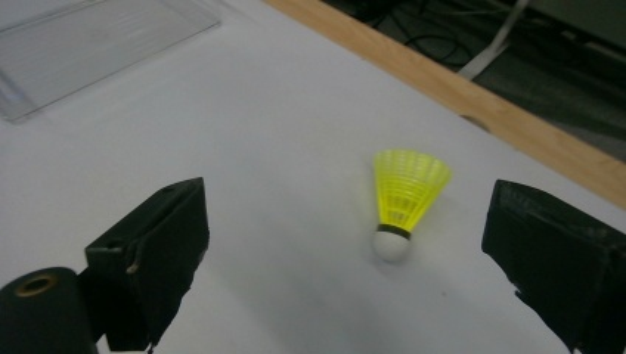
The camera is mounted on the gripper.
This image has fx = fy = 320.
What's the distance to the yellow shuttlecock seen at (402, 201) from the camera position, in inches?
9.5 inches
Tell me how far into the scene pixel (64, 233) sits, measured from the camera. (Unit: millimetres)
240 millimetres
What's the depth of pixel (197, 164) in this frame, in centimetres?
28.5 centimetres
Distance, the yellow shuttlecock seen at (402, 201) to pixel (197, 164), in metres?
0.178 metres
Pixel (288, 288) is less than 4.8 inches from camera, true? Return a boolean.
False
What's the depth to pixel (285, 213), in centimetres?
26.6 centimetres
